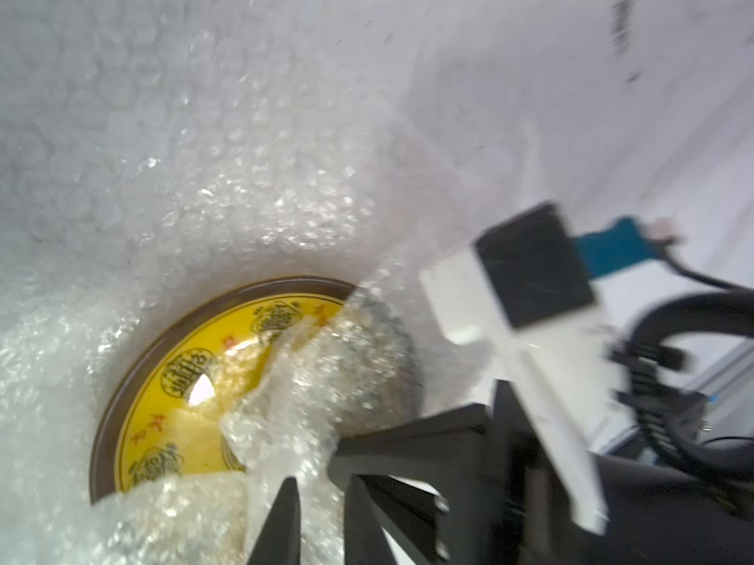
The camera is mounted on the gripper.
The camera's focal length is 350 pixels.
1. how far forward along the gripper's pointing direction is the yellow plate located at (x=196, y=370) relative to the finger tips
5.3 centimetres
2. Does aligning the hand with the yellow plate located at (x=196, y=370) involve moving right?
Nope
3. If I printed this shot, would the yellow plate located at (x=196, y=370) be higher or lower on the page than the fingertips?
Higher
